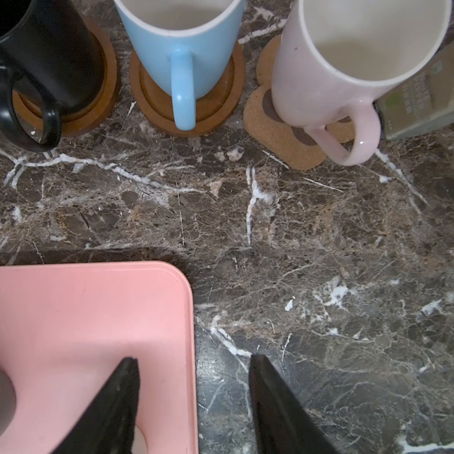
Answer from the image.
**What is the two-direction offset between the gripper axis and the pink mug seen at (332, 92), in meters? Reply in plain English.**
Move the gripper 0.084 m right and 0.086 m up.

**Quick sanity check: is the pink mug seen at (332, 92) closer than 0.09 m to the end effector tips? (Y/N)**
N

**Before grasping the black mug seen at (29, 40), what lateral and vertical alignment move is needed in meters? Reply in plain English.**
Approximately 0.098 m left and 0.112 m up.

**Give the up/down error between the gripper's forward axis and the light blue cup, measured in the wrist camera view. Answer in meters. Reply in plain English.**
It's 0.112 m up.

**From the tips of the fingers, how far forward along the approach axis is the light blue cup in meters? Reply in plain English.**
About 0.104 m.

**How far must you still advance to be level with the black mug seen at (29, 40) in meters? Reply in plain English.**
Something like 0.126 m.

